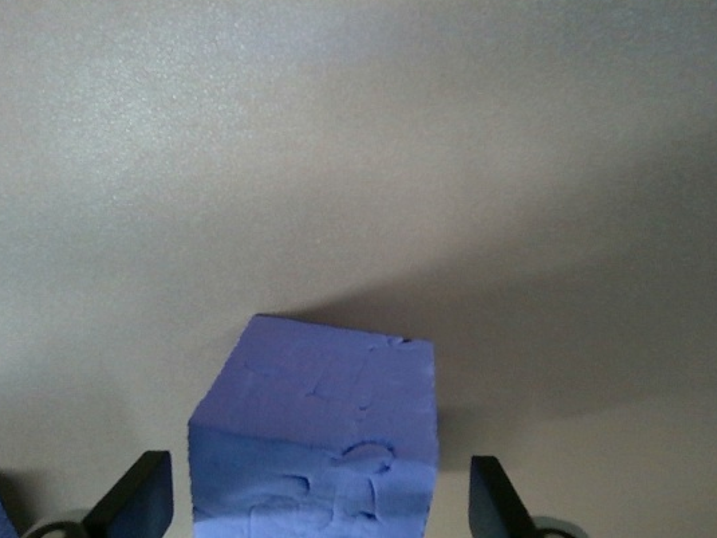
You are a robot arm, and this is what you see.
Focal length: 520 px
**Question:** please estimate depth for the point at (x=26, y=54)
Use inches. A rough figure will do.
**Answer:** Approximately 6in.

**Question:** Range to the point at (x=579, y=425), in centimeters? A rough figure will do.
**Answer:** Its depth is about 18cm.

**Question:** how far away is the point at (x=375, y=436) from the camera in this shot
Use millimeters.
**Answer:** Its depth is about 123mm.

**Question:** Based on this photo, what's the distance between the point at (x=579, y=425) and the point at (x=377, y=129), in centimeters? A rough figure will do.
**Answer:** roughly 12cm

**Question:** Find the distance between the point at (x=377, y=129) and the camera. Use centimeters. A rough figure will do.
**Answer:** About 15cm from the camera.

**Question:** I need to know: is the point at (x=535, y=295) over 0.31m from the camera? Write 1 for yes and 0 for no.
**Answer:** 0

